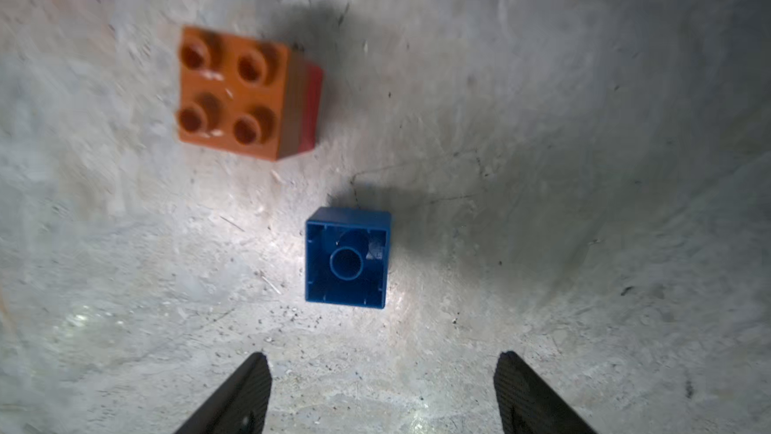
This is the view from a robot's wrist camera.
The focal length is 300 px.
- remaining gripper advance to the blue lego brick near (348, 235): 3.5 centimeters
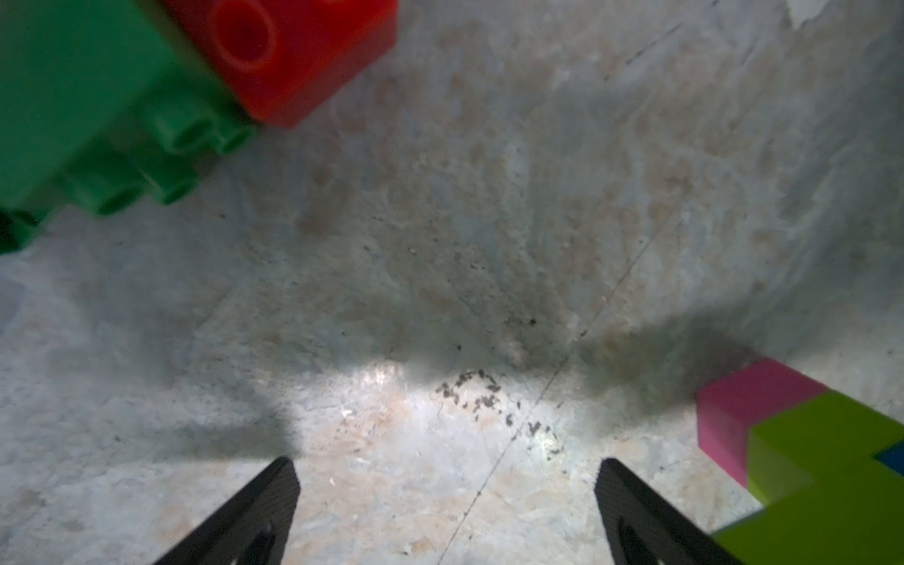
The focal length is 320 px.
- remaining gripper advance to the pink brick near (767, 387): 2.3 centimeters
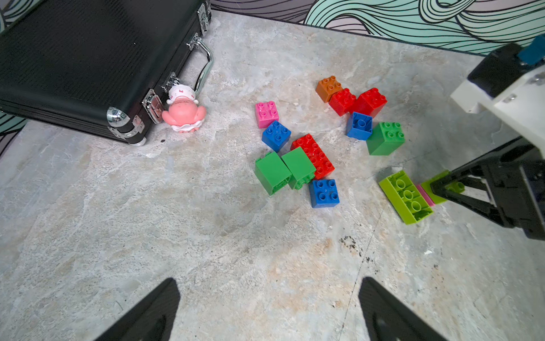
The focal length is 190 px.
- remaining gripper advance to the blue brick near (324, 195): 14.7 centimeters
